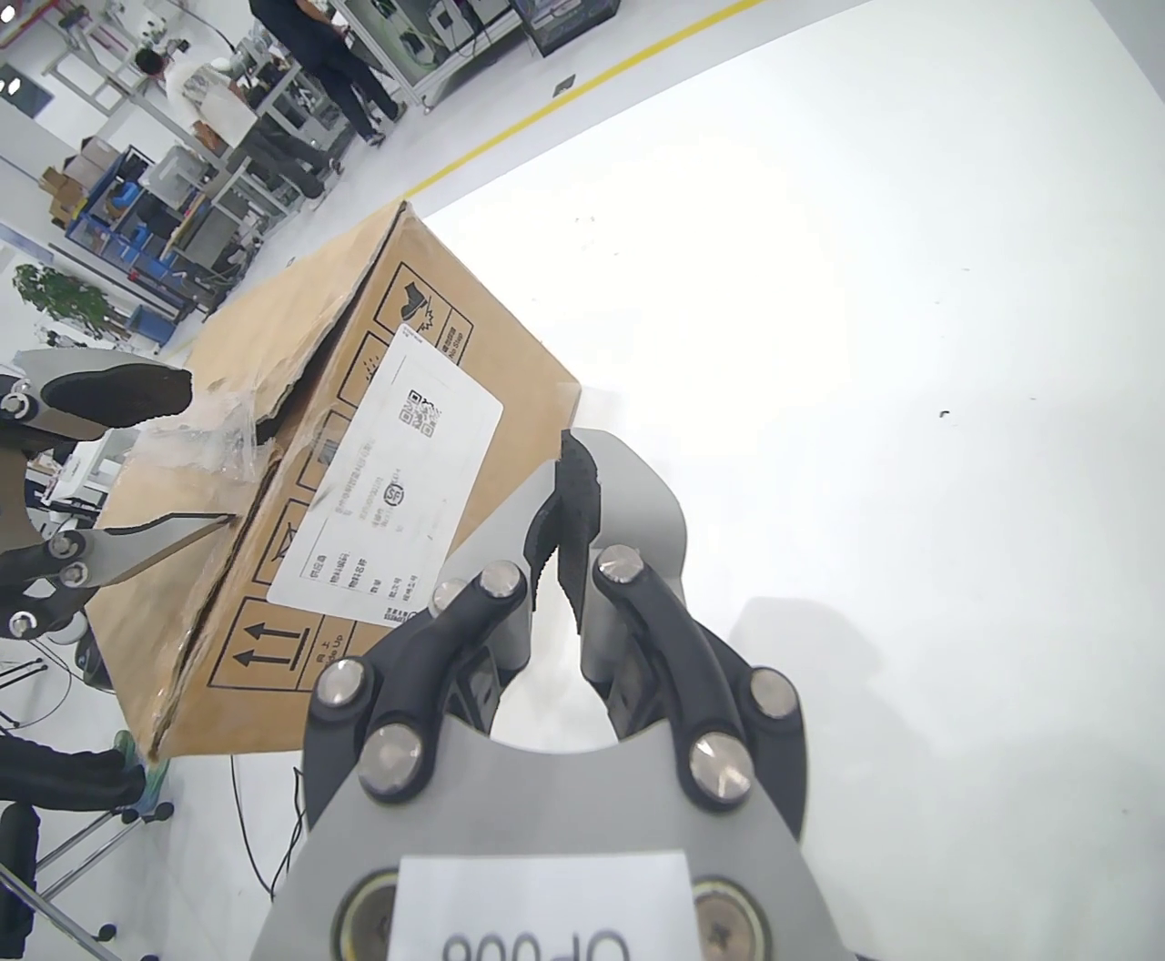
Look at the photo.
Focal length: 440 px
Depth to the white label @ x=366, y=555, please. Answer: Somewhere near 191 millimetres.
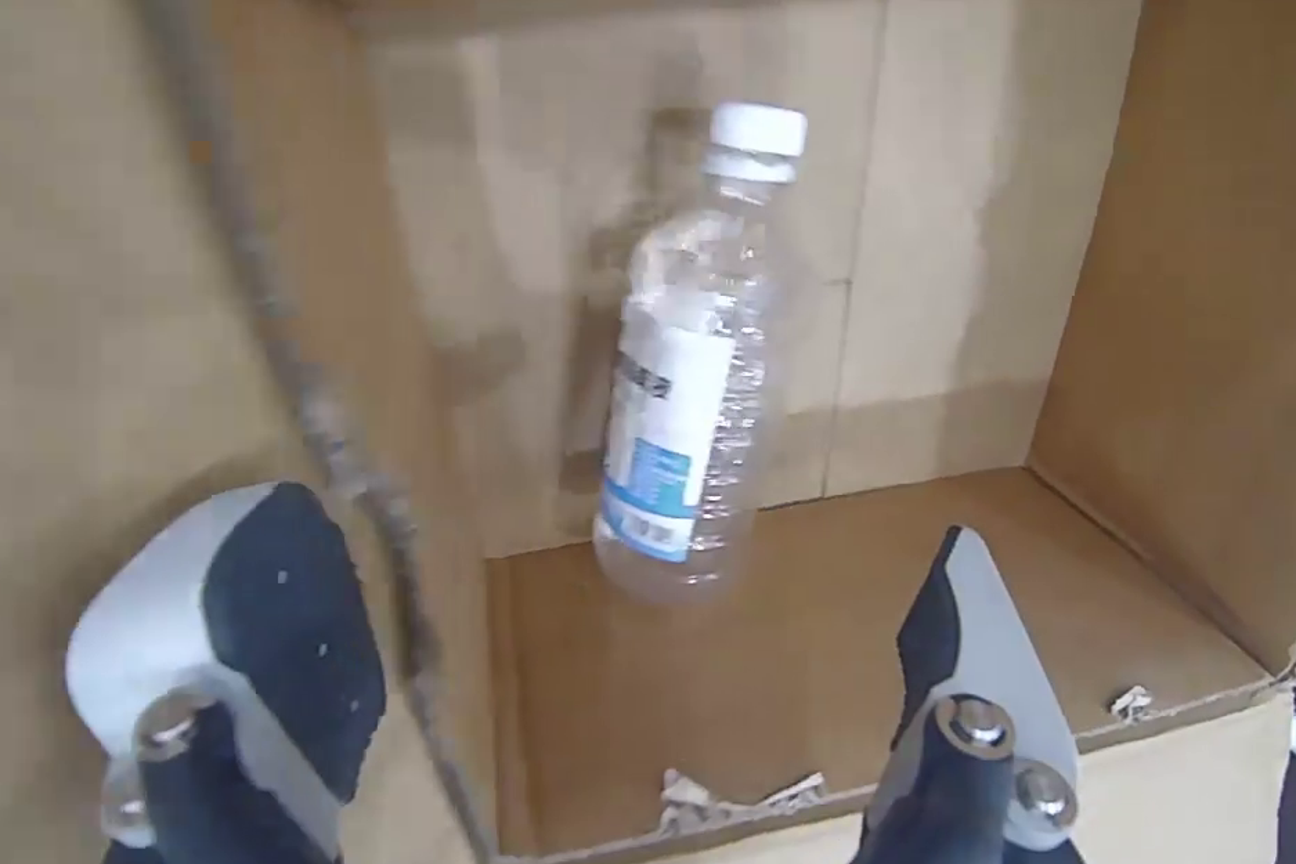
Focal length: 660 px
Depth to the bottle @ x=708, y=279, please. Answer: Somewhere near 218 millimetres.
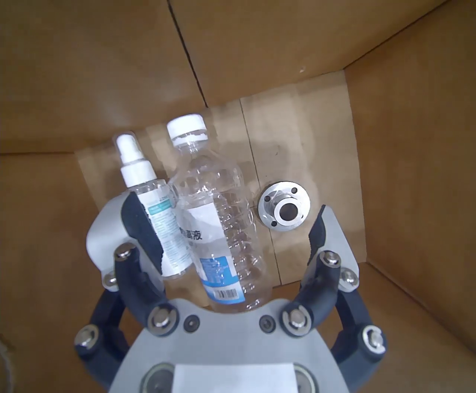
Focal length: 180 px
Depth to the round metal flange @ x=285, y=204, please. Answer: Somewhere near 182 millimetres.
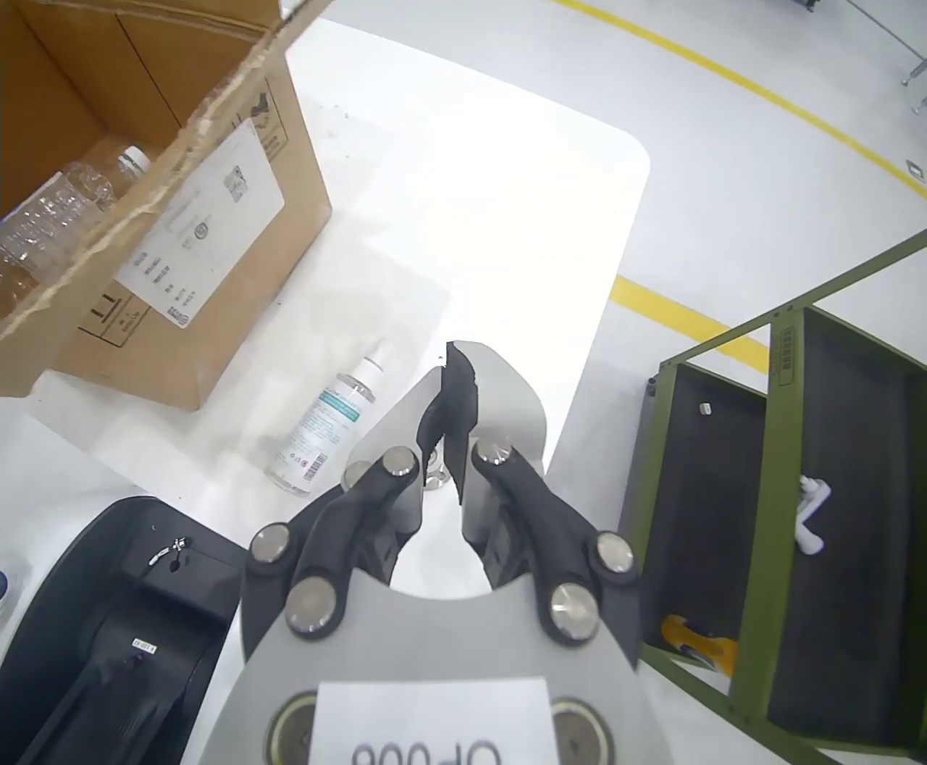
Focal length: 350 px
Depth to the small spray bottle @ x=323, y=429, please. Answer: Somewhere near 262 millimetres.
